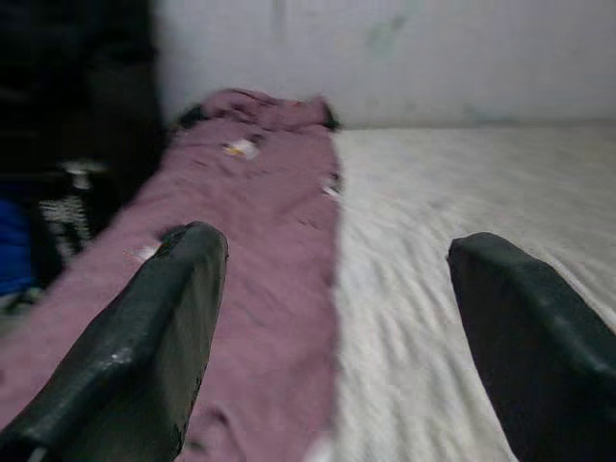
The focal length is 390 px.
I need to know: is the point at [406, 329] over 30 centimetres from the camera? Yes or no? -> Yes.
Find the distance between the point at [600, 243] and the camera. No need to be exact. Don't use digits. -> Sixty-three centimetres.
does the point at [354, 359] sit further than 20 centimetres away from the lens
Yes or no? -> Yes.
